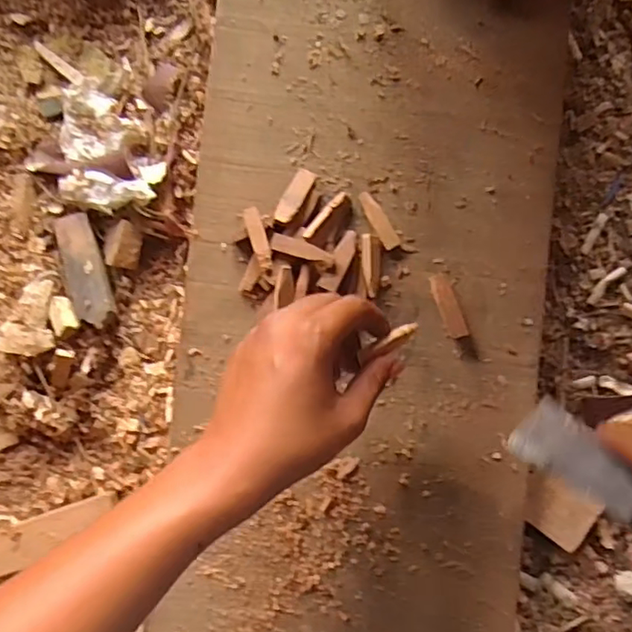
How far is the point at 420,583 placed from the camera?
44.6cm

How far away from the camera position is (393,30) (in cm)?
45.5

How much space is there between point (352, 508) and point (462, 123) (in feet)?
1.007

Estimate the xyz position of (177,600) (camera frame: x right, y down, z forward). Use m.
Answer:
(-0.103, 0.210, 0.435)

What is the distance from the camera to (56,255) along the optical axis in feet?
1.549

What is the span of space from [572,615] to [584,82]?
0.441 metres

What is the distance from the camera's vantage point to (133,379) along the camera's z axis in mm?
472

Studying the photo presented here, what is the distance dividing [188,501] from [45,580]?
0.236 feet

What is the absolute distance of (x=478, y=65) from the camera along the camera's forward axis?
45.7cm

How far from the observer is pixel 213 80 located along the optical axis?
446 mm

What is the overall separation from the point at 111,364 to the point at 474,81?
0.362m

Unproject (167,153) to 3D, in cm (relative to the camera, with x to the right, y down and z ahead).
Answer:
(-11.6, -12.7, 46.2)

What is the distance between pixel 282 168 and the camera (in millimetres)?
449

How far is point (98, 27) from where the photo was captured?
490 millimetres

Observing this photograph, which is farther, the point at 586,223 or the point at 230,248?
the point at 586,223

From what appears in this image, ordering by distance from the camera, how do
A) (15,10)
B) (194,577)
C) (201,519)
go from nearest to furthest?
(201,519), (194,577), (15,10)

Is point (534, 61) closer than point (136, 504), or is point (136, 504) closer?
point (136, 504)

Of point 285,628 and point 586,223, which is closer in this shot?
point 285,628

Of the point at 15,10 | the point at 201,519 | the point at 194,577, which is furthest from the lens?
the point at 15,10

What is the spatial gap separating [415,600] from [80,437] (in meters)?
0.292

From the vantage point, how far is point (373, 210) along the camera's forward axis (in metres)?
0.447

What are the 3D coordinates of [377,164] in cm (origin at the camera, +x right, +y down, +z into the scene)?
(4.7, -11.7, 45.3)

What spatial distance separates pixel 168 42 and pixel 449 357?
0.340 meters
